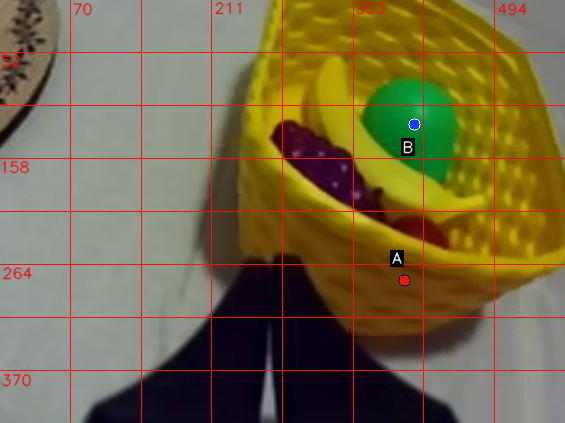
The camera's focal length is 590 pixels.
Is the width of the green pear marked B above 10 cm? Nope.
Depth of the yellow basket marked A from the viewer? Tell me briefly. 23.8 cm, roughly.
